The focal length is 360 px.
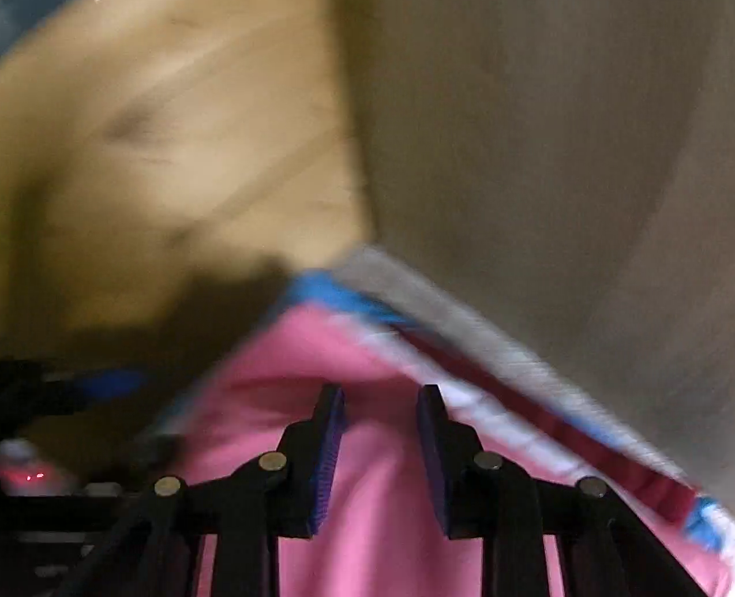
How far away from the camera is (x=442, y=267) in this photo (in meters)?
0.27

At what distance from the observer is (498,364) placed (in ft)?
0.81

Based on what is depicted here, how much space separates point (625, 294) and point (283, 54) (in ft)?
0.89

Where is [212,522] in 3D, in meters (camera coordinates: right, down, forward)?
(-0.039, 0.055, 0.069)

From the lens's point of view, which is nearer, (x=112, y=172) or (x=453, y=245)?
(x=112, y=172)

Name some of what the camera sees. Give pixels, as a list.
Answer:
- pink garment (379, 581)

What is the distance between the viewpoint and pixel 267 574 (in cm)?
5.1

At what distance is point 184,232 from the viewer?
0.709ft

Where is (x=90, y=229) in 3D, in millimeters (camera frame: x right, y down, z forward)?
(-177, -45, 173)

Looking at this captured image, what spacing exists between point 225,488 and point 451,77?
0.23 m

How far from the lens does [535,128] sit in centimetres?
16.0

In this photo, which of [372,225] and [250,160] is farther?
[372,225]

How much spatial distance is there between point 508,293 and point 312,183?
0.17 m

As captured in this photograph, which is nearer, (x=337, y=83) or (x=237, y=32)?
(x=237, y=32)

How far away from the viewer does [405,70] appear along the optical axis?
20.4cm

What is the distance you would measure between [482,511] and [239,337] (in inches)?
9.63

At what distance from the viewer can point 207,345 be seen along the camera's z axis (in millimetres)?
262

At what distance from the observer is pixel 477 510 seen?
0.07 m
